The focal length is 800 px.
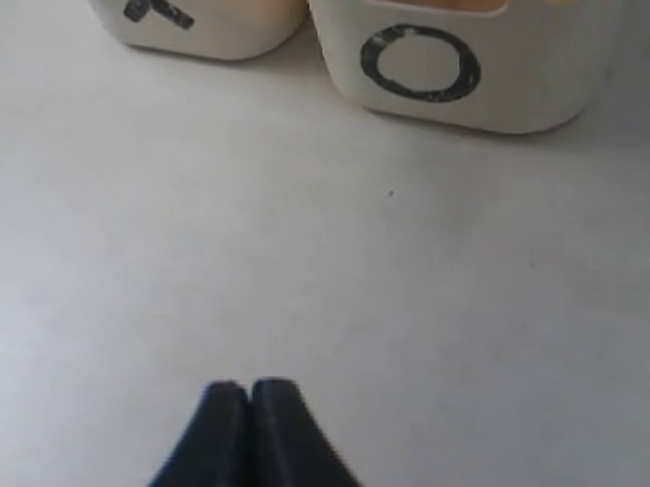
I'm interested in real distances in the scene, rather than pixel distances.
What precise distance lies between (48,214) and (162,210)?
7.5 centimetres

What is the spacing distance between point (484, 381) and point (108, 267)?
0.703 feet

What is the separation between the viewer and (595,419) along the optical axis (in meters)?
0.366

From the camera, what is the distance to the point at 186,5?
47.5cm

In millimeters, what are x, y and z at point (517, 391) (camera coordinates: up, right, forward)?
(-67, 87, 378)

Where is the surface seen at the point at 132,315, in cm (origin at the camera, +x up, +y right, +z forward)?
(-3.9, -10.5, 43.1)

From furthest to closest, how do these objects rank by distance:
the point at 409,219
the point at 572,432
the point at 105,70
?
1. the point at 105,70
2. the point at 409,219
3. the point at 572,432

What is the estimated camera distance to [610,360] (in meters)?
0.379

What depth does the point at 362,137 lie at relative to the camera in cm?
47.1

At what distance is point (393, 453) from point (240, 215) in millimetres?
160

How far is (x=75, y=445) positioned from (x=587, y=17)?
317 millimetres

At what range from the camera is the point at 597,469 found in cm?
35.5

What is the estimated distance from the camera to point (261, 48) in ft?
1.659

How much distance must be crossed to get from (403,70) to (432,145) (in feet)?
0.169

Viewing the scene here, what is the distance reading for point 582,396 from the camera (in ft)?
1.222

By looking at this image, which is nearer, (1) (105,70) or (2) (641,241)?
(2) (641,241)

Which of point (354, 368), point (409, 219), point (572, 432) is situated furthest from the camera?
point (409, 219)

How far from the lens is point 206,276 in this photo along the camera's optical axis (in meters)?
0.437

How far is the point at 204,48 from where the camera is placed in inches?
19.95

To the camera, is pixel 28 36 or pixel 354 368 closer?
pixel 354 368

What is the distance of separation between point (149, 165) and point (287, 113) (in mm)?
91

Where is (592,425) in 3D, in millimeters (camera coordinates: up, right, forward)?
(-79, 115, 365)

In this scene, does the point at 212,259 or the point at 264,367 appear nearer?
the point at 264,367
